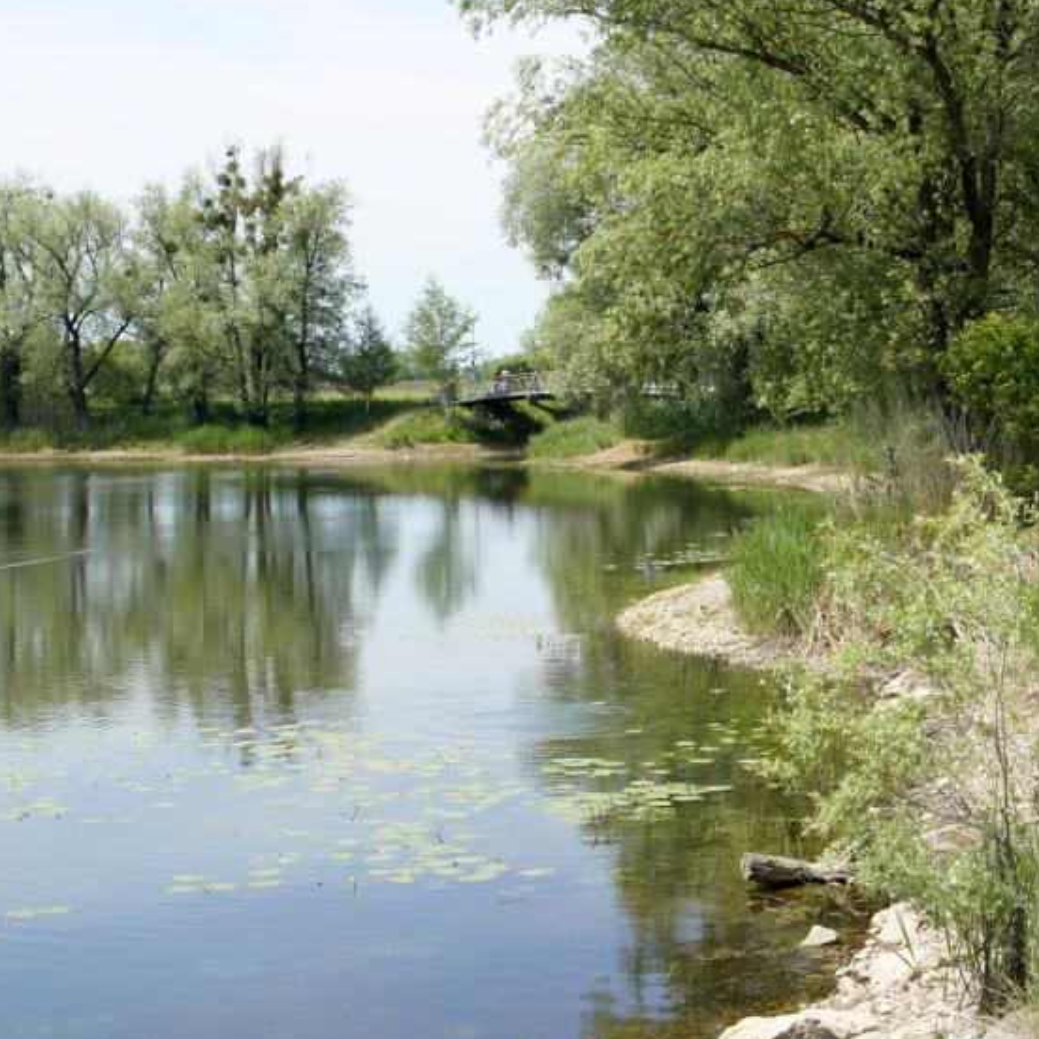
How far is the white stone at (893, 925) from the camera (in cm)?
847.7
